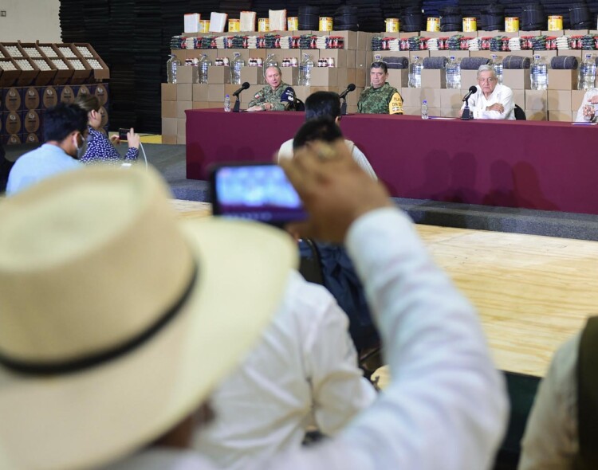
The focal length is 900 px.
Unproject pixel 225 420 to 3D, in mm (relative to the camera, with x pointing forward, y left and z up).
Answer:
(1620, 132, -332)

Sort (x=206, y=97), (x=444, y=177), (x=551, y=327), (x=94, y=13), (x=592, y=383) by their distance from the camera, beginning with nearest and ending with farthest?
1. (x=592, y=383)
2. (x=551, y=327)
3. (x=444, y=177)
4. (x=206, y=97)
5. (x=94, y=13)

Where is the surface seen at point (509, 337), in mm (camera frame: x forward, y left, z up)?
(4285, -999, -485)

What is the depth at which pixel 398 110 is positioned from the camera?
826 cm

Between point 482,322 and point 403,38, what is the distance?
20.7ft

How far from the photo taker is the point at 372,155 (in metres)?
7.54

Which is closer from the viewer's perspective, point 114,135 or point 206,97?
point 114,135

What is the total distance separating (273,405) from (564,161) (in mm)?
5456

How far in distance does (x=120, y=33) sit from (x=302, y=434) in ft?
42.5

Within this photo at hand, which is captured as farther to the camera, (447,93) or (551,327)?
(447,93)

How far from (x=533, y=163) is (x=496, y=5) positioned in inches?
148

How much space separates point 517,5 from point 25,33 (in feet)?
27.5

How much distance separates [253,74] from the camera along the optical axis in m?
10.7

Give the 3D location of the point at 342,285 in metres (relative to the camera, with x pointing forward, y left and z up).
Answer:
(2.74, -0.13, -0.15)

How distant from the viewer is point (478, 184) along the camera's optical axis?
278 inches

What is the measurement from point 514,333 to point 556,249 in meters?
1.94

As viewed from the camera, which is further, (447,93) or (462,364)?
(447,93)

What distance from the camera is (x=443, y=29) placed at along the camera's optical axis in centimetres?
1011

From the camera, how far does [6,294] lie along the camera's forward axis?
0.76 metres

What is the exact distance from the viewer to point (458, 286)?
5164 mm

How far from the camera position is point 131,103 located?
46.1ft

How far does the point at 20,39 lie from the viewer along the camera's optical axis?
1477 cm

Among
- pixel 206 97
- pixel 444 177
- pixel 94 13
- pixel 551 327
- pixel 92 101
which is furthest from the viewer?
pixel 94 13
